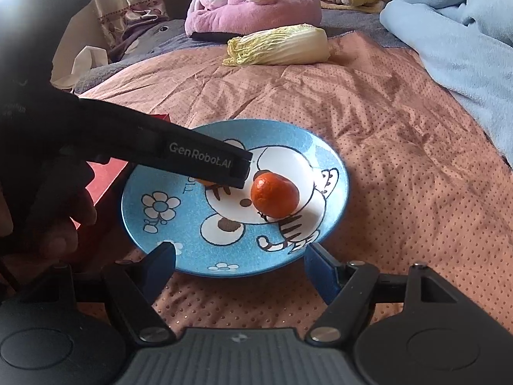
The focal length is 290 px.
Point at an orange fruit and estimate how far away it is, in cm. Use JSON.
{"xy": [274, 195], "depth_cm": 23.5}
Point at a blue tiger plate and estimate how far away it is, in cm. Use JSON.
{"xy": [218, 233], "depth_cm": 24.7}
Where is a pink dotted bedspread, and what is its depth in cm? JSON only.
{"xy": [435, 195], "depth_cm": 22.3}
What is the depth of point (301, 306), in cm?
18.1
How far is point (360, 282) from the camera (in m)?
0.081
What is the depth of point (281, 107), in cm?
38.9
